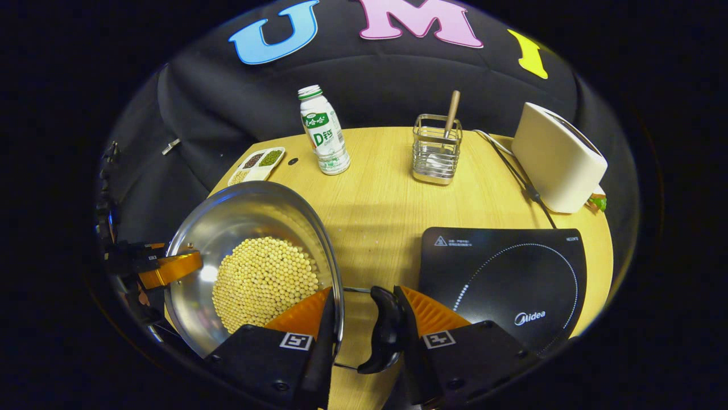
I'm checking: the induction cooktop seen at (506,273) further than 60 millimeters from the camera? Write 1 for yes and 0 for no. 1
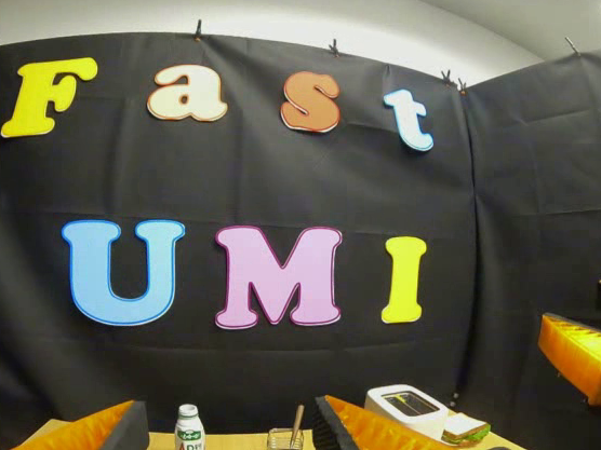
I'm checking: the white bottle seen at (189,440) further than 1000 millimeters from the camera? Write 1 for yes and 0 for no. 0
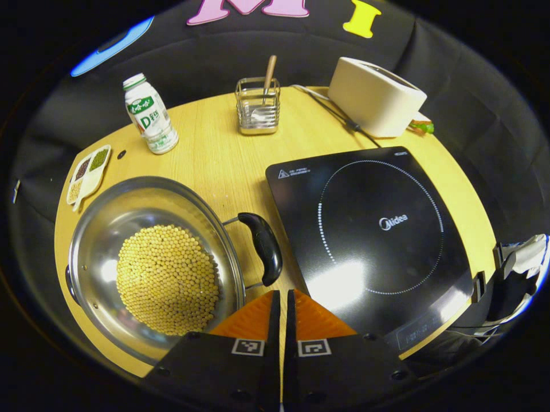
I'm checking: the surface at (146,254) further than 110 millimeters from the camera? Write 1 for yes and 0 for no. 1
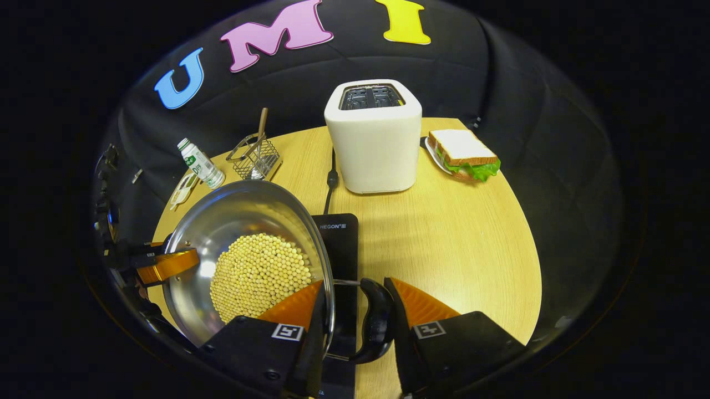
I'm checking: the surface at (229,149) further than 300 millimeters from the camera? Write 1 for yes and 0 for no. 1
